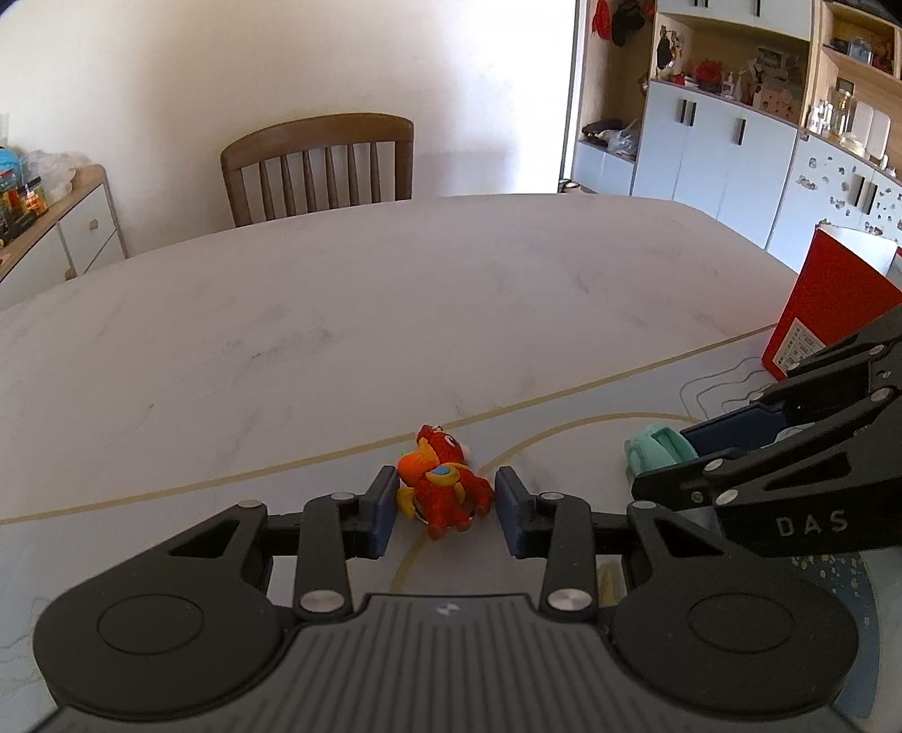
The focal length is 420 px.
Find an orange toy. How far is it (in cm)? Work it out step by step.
Pixel: (437, 477)
Edges: (405, 454), (470, 512)
Apparent span = sqrt((470 - 405)**2 + (512 - 454)**2) = 87 px
Real span ~ 3.2 cm
Depth = focal length * real span / apparent span = 420 * 3.2 / 87 = 15.4 cm
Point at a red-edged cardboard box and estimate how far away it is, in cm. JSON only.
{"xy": [806, 329], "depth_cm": 19.8}
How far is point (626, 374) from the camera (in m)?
0.23
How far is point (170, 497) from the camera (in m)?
0.16
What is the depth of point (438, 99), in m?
0.92
